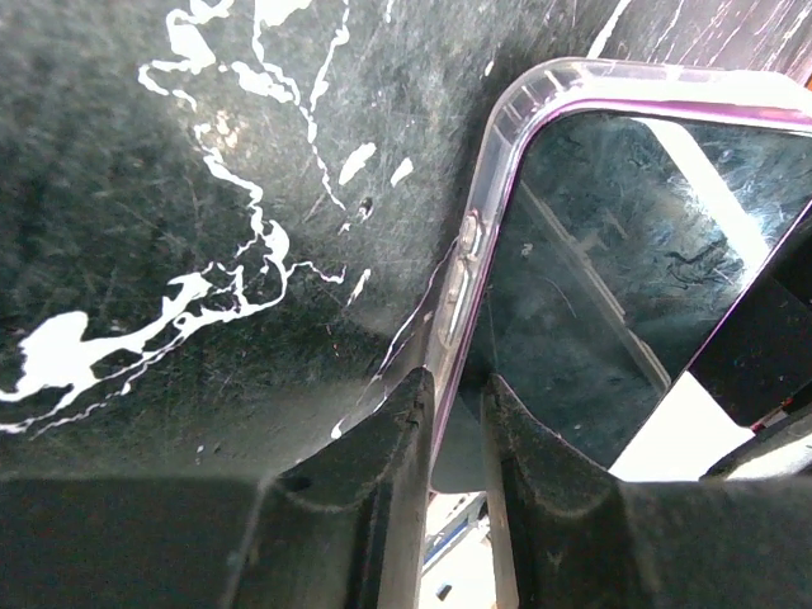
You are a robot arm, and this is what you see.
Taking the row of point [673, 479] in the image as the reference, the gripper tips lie above it.
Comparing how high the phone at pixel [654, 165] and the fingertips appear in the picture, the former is higher.
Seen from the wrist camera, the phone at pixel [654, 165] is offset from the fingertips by 3.8 centimetres to the right.
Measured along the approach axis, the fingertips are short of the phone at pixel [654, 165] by 0.5 centimetres.
